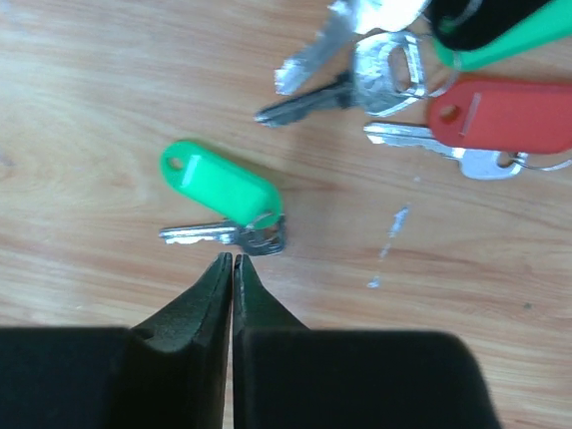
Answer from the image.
- Which lateral side of the fingertips, as seen in the photo, is the red key @ (495,115) on?
- Right
- The red key @ (495,115): which way does the green-tagged key @ (207,178) have to move to get there, right or left?
- Right
- what side of the green key @ (548,25) is the gripper on, horizontally speaking, in this image?
- Left
- If someone slid the green key @ (548,25) over to the green-tagged key @ (207,178), would it travel up or down in the frame?
- Down
